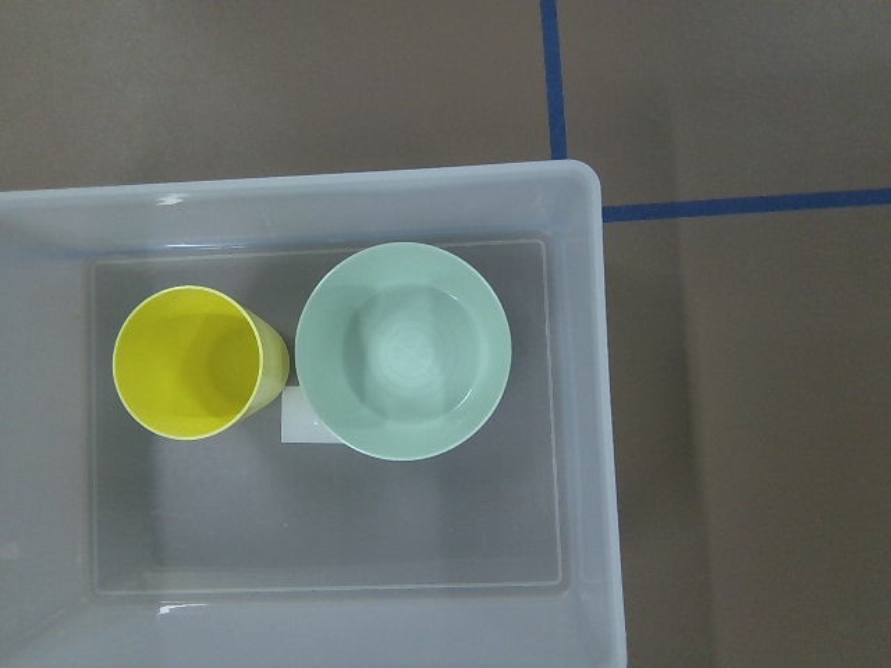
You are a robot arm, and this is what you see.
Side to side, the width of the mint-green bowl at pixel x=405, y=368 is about 0.120 m.
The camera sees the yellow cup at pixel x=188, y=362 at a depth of 0.381 m.
